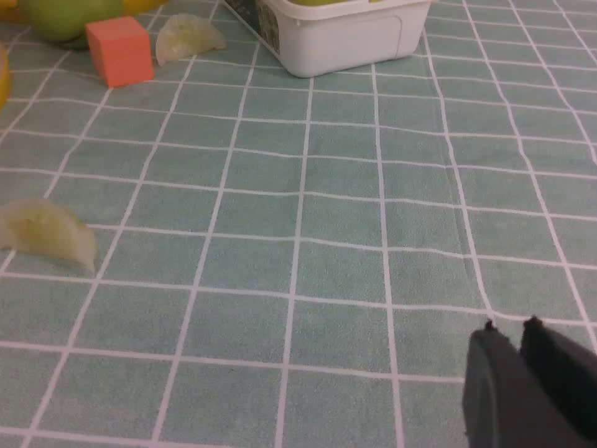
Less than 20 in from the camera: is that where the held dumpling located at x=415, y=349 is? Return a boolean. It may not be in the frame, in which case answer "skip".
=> skip
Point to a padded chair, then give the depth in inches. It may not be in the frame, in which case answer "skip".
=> skip
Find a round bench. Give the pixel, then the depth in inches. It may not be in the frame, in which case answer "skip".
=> skip
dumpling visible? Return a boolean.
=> true
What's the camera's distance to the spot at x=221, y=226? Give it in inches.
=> 12.6
